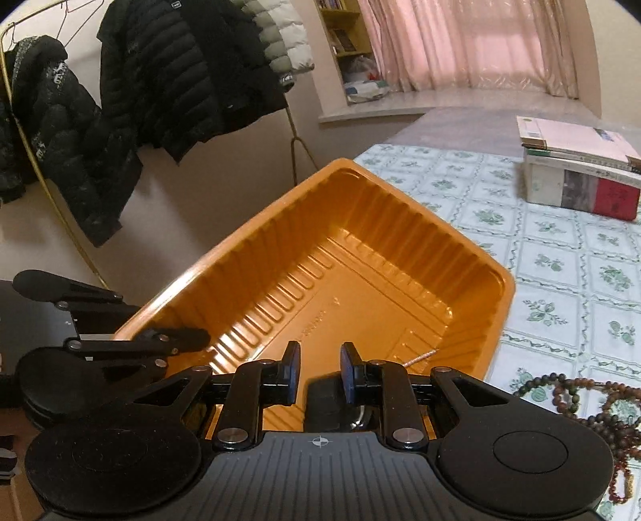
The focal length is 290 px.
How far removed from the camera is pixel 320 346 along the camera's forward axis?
24.2cm

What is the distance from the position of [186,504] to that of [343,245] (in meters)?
0.274

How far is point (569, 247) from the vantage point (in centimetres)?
28.8

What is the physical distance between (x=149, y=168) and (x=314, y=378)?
1198 millimetres

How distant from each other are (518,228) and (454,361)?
255 millimetres

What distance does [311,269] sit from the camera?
27.6 centimetres

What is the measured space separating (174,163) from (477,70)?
1.843 meters

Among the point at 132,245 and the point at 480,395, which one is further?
the point at 132,245

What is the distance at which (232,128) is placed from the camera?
0.823m

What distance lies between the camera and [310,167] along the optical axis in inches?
68.34

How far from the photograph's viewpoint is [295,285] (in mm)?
266

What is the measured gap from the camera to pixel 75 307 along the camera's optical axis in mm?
132

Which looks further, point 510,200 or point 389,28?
point 389,28

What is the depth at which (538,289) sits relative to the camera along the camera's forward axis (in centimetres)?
26.1

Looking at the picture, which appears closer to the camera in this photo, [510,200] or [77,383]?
[77,383]

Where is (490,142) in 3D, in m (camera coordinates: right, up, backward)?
(0.430, 0.338, -0.608)

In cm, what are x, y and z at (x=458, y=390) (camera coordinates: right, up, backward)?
(3.8, -3.1, -7.1)
